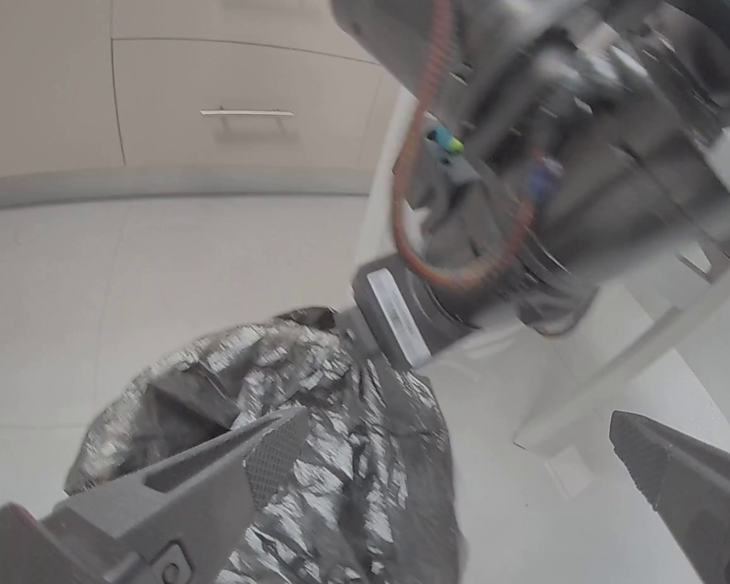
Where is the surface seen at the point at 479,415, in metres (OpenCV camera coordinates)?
(0.178, 0.207, 0.496)

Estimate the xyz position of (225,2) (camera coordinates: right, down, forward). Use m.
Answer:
(-0.235, -0.406, 0.367)

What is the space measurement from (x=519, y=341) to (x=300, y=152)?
0.582m

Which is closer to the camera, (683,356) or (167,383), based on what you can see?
(167,383)

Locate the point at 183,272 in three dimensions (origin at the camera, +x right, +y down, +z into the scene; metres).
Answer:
(-0.323, -0.028, 0.564)

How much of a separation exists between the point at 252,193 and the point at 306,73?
31.8cm

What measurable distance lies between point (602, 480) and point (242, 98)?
910 millimetres

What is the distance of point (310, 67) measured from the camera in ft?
1.594

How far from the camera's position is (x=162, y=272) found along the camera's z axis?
555 mm

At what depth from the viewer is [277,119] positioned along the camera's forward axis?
0.549 meters

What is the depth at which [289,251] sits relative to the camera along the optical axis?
0.647 metres

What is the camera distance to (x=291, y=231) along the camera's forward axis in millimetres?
685

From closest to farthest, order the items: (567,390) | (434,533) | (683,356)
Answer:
(434,533), (567,390), (683,356)

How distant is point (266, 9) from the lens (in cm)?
39.0

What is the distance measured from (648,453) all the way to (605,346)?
0.771 metres

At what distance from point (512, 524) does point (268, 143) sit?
0.754 metres

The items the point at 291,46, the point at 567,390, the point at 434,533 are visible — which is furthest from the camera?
the point at 567,390

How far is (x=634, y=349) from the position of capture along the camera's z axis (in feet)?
0.886

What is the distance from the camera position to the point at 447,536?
17.5 centimetres

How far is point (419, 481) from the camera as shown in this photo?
202mm

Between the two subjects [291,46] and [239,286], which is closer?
[291,46]

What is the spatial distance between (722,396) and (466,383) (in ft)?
2.609

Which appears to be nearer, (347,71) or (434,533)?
(434,533)
